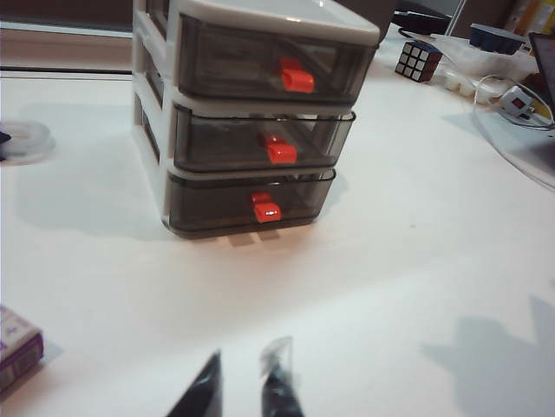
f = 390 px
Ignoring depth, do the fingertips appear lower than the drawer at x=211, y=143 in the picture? yes
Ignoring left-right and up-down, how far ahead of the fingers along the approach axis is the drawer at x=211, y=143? 17.7 cm
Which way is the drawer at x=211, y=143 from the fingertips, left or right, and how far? 4.0 cm to the left
